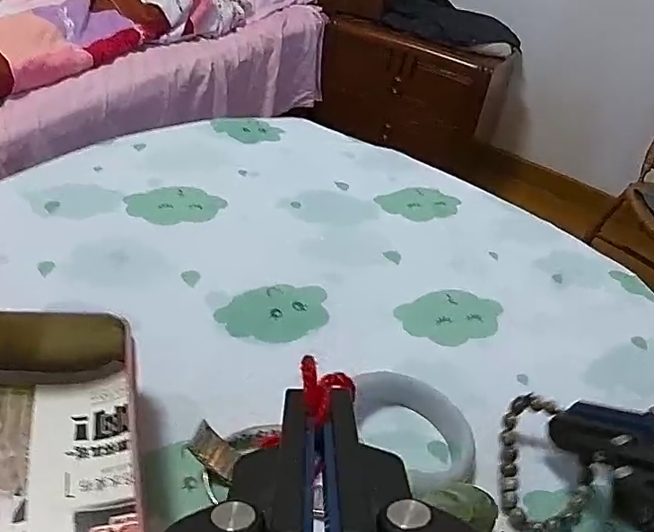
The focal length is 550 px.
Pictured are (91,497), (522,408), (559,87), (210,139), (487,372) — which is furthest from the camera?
(559,87)

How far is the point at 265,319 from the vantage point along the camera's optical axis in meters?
0.302

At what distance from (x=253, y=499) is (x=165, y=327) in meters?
0.212

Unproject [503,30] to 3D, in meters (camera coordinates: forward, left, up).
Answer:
(1.546, -0.554, 0.730)

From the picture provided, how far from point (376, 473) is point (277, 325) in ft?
0.694

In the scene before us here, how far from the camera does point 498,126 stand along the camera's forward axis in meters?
1.852

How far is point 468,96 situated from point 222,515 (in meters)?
1.526

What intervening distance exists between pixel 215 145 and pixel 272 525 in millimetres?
388

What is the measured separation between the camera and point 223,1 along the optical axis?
1.279 metres

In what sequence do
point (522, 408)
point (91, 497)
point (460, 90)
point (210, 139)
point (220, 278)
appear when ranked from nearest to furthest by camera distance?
point (91, 497) → point (522, 408) → point (220, 278) → point (210, 139) → point (460, 90)

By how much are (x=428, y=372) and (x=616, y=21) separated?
1710 mm

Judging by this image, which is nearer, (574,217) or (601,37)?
(601,37)

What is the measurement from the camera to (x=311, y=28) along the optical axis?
150.0 centimetres

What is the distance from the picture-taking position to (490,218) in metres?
0.417

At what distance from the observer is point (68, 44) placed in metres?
0.932

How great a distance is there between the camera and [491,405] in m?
0.277

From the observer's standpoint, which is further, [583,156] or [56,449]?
[583,156]

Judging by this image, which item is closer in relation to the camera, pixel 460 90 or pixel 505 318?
pixel 505 318

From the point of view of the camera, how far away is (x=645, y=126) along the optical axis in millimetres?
1601

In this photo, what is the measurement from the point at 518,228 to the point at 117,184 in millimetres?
302

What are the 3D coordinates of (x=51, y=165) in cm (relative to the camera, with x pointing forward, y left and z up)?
(38.3, 21.1, 7.7)

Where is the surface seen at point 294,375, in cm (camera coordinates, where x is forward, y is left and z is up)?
(27.5, 1.6, -5.5)

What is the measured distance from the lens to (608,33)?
1515 millimetres
